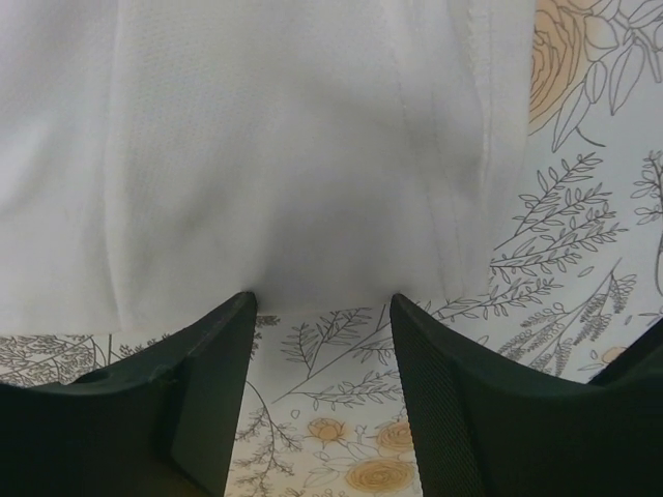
### Which way should I jog the tool to line it up with the white cloth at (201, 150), left or right?
left

### How much more must the gripper move forward for its fingers to be level with the white cloth? (in millimetres) No need to be exact. Number only.
16

